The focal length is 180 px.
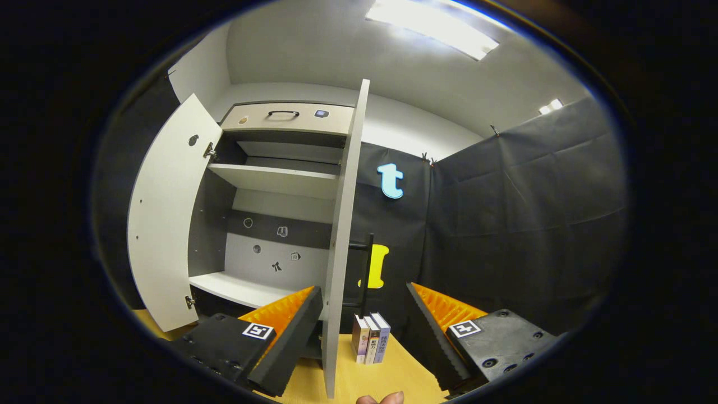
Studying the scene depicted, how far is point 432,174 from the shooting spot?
1.379 m

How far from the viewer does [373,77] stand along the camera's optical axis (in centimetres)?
181.9

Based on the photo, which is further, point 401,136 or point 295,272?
point 401,136

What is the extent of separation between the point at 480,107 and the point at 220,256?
3.421 meters

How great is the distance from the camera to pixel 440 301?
10.0cm

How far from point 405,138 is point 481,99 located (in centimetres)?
153.1

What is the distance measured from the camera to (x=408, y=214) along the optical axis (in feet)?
4.145

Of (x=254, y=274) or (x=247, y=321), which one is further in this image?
(x=254, y=274)

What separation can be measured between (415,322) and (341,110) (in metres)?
0.683

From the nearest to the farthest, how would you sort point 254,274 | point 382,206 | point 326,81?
1. point 254,274
2. point 382,206
3. point 326,81

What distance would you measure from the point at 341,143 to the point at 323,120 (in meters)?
0.116

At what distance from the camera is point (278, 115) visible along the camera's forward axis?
0.505 meters

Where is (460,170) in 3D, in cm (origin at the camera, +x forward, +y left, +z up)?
(107.4, -68.8, 28.0)

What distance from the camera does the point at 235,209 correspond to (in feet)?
2.170

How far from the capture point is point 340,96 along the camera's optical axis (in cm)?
200.1

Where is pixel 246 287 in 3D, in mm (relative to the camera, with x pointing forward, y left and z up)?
(497, 413, -334)

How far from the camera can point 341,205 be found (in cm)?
21.6

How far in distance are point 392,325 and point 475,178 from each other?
130.7 centimetres

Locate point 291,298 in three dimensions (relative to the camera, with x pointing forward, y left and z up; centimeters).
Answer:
(11.5, 5.3, -8.1)

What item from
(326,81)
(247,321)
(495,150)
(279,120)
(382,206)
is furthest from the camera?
(326,81)

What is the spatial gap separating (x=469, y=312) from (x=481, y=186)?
1.057 m

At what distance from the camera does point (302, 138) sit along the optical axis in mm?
559

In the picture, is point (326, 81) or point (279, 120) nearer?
point (279, 120)
